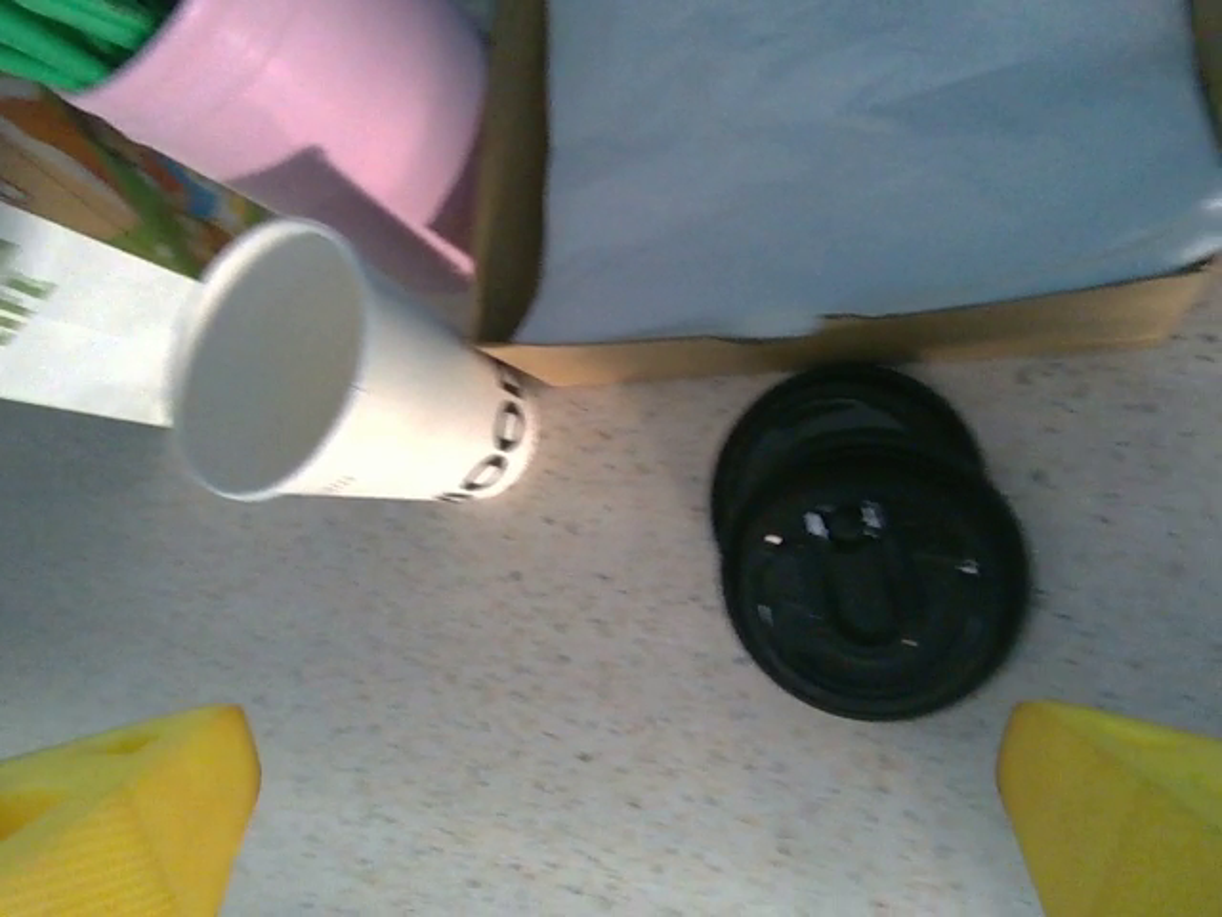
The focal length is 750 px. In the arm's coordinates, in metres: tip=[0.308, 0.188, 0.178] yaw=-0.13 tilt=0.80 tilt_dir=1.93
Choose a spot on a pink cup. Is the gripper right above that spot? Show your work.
Pink cup: at (249, 90)
Spot straight below the gripper: (836, 682)
Offset right in the picture ≈ -0.134 m
Offset up in the picture ≈ 0.168 m
Picture right, in the arm's axes = (cos(yaw), sin(yaw)) = (cos(-0.13), sin(-0.13)) = (0.992, -0.130)
Picture up, in the arm's axes = (-sin(yaw), cos(yaw)) = (0.130, 0.992)
Move = offset right × picture right + offset up × picture up = -0.134 × (0.992, -0.130) + 0.168 × (0.130, 0.992) = (-0.111, 0.184) m
Target = tip + move = (0.308, 0.188) + (-0.111, 0.184) = (0.197, 0.372) m
Length of the move = √((-0.111)² + 0.184²) = 0.215 m
Lined up (within 0.02 m)? 0.215 ≥ 0.02, so no
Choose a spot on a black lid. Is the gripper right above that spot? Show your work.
Black lid: at (875, 568)
Spot straight below the gripper: (836, 682)
Offset right in the picture ≈ 0.015 m
Offset up in the picture ≈ 0.032 m
Picture right, in the arm's axes = (cos(yaw), sin(yaw)) = (cos(-0.13), sin(-0.13)) = (0.992, -0.130)
Picture up, in the arm's axes = (-sin(yaw), cos(yaw)) = (0.130, 0.992)
Move = offset right × picture right + offset up × picture up = 0.015 × (0.992, -0.130) + 0.032 × (0.130, 0.992) = (0.019, 0.030) m
Target = tip + move = (0.308, 0.188) + (0.019, 0.030) = (0.327, 0.218) m
Length of the move = √(0.019² + 0.030²) = 0.036 m
Lined up (within 0.02 m)? 0.036 ≥ 0.02, so no
